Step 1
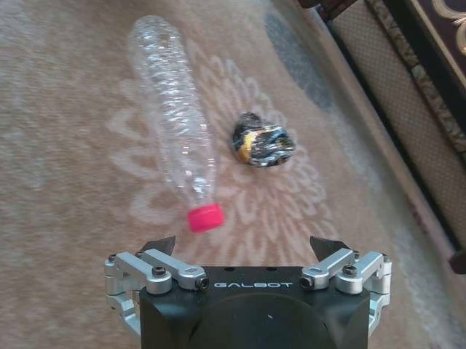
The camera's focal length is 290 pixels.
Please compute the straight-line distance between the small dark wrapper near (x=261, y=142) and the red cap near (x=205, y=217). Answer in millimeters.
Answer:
187 millimetres
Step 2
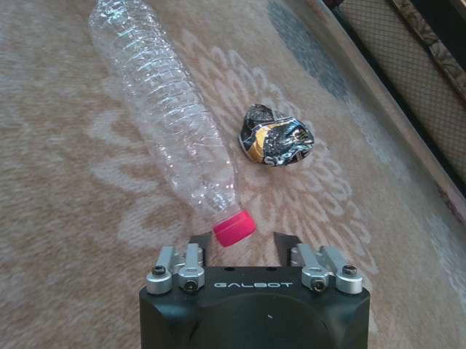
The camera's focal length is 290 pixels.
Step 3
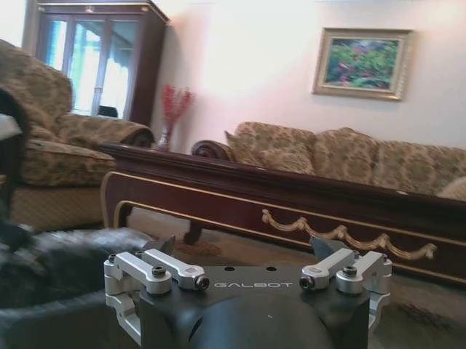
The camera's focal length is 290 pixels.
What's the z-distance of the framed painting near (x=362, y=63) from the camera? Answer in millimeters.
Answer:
2693 millimetres
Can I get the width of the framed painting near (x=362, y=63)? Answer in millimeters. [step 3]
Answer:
835 millimetres
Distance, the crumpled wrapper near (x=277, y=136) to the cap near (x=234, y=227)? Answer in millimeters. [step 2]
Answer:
178 millimetres
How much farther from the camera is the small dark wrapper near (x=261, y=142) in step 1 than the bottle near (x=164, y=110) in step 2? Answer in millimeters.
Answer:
186 millimetres
